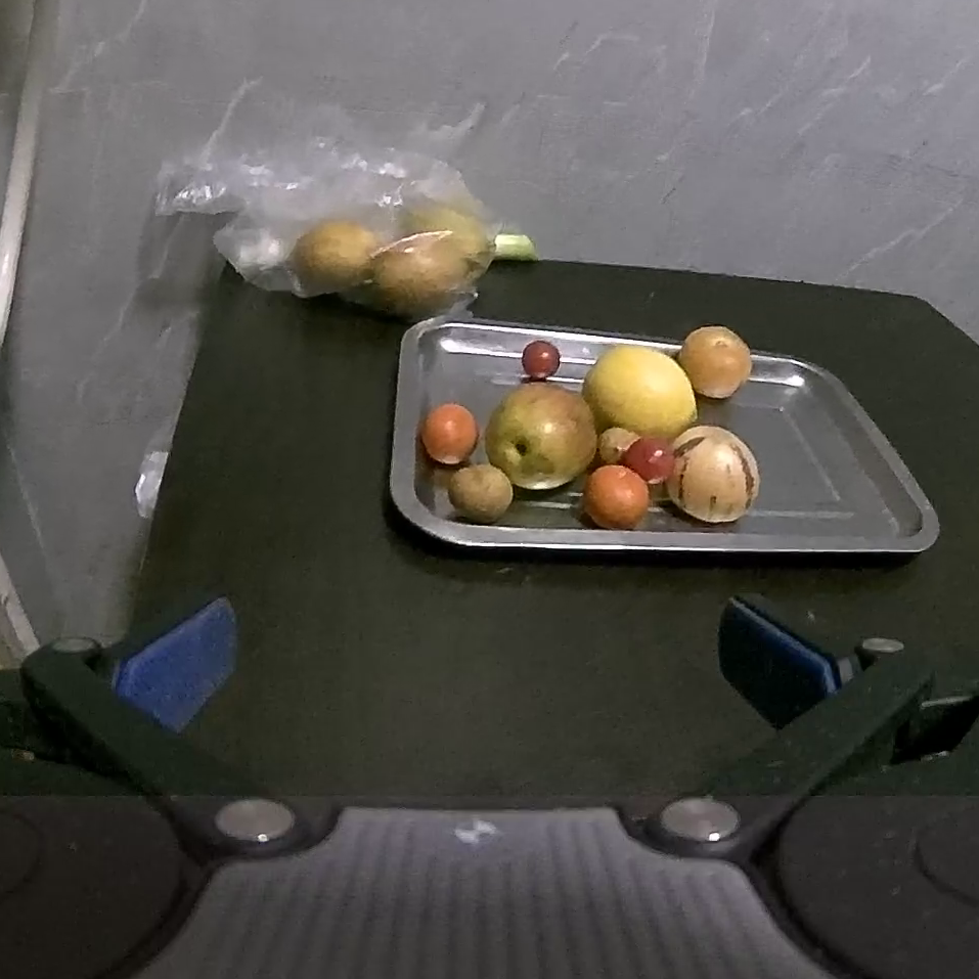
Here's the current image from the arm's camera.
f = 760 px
1. To bring the small brown fruit at (480, 493) horizontally closer to the yellow lemon, is moving it rightward in the image the wrong way?
no
2. Were the wrist camera rolled upside down about its lens axis, would the small brown fruit at (480, 493) show up to the right or left of the yellow lemon?
right
3. Should a person facing the camera turn right to look at the metal tray at (861, 465)?
no
